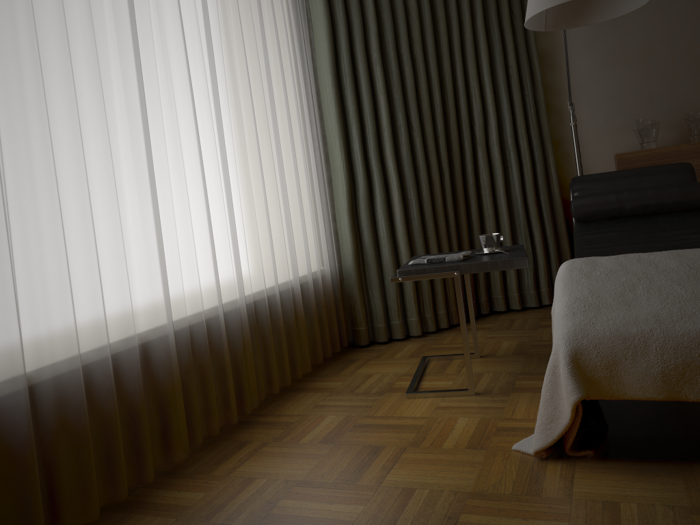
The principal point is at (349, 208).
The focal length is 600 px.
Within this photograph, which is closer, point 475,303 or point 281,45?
point 281,45

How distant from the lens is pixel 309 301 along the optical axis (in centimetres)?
300

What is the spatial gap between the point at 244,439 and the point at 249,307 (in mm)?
537

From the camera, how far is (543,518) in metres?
1.45

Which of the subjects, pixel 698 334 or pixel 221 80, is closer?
pixel 698 334

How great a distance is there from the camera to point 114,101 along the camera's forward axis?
1.98 metres

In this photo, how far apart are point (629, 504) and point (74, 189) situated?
1703 mm

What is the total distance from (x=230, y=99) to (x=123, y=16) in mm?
661

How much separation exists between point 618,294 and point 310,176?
1.77 meters

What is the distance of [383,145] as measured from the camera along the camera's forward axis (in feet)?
11.3

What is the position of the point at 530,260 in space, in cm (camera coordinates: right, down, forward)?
(113, 33, 378)

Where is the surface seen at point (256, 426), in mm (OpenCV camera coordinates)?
(-366, 850, 2354)

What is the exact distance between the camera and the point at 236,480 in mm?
1891

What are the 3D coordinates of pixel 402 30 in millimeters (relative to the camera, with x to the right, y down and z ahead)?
(305, -1036, 3520)

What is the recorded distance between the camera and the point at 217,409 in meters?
2.28

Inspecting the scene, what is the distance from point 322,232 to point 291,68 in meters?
0.87

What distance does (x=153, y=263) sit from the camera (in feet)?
6.55

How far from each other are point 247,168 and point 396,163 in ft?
3.58

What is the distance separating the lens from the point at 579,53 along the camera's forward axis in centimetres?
400

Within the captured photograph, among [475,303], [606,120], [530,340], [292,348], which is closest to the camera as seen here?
[292,348]

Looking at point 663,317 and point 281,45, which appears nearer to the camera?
point 663,317

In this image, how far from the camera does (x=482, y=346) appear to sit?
3.07m

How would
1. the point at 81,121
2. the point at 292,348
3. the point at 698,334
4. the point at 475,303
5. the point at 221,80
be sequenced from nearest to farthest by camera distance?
the point at 698,334, the point at 81,121, the point at 221,80, the point at 292,348, the point at 475,303
